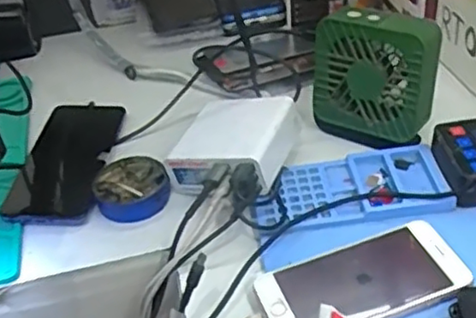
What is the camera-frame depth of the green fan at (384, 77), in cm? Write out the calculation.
Edges: (376, 9), (376, 147)
True size across the view ≈ 11.6 cm
Size in the image = 147 - 9 = 138 px
Focal length ≈ 640 px
Depth = focal length × true size / size in the image = 640 × 11.6 / 138 = 53.8 cm
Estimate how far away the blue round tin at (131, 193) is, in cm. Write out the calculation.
Edges: (92, 189), (170, 189)
True size across the view ≈ 6.4 cm
Size in the image = 170 - 92 = 78 px
Depth = focal length × true size / size in the image = 640 × 6.4 / 78 = 52.5 cm
